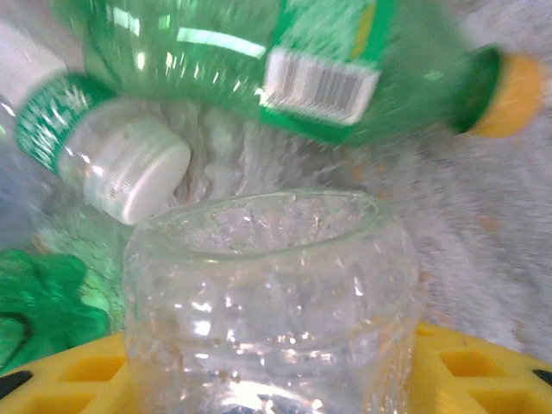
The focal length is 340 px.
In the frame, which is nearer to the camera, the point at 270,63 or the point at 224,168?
the point at 270,63

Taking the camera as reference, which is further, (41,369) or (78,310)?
(78,310)

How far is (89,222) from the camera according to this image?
162 millimetres

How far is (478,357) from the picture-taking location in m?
0.070

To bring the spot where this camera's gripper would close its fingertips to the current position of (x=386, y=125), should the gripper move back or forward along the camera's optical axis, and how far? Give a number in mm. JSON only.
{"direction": "forward", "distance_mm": 17}

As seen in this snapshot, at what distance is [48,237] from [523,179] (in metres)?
0.222

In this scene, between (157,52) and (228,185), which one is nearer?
(157,52)

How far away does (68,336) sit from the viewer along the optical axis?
0.426 ft

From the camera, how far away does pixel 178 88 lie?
11.6 centimetres

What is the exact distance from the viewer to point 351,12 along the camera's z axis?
0.299 feet

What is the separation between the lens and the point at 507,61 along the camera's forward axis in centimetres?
11.2

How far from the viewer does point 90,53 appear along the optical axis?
0.385ft

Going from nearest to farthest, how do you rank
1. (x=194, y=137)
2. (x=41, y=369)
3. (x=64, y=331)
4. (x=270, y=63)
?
(x=41, y=369) → (x=270, y=63) → (x=64, y=331) → (x=194, y=137)

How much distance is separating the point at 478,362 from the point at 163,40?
0.118 metres

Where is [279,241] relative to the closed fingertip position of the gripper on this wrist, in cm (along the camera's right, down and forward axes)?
(0.0, -2.2, 3.5)

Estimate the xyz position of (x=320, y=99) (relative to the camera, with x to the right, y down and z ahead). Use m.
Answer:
(0.013, -0.033, 0.102)

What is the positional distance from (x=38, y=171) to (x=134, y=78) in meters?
0.087

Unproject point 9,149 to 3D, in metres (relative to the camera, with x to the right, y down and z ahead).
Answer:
(-0.131, -0.028, 0.163)

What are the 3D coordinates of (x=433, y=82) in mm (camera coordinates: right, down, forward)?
(51, -41, 109)

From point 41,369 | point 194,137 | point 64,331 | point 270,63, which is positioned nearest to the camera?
point 41,369

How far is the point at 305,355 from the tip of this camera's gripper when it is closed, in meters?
0.035

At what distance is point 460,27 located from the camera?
14.4cm

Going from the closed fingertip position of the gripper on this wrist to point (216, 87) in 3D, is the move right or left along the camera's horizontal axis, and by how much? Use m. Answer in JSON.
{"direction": "left", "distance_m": 0.021}

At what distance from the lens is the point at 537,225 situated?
0.145 meters

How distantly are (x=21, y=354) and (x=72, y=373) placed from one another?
6.9 centimetres

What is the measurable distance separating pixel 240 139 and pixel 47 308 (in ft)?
0.334

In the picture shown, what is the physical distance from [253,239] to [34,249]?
118 mm
